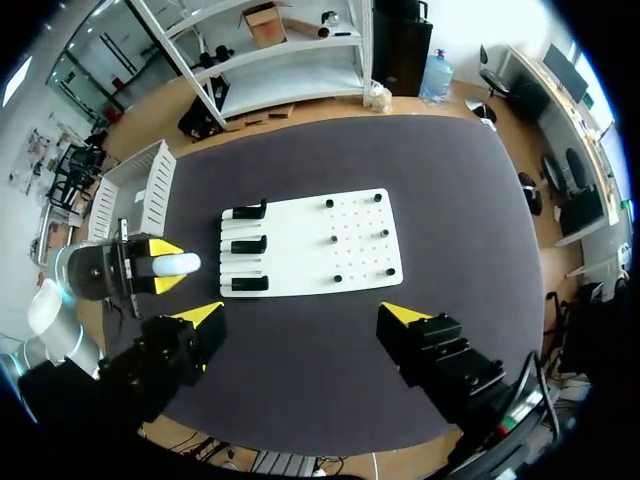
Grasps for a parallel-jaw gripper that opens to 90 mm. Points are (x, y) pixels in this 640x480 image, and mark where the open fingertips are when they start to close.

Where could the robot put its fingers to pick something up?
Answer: [[253, 236], [253, 260]]

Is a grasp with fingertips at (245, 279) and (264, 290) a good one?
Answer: No

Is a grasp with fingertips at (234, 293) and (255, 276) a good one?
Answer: No

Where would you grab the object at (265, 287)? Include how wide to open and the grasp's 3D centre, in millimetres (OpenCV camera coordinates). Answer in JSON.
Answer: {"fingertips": [[254, 271], [255, 297]], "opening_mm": 41, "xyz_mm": [-83, 81, 320]}

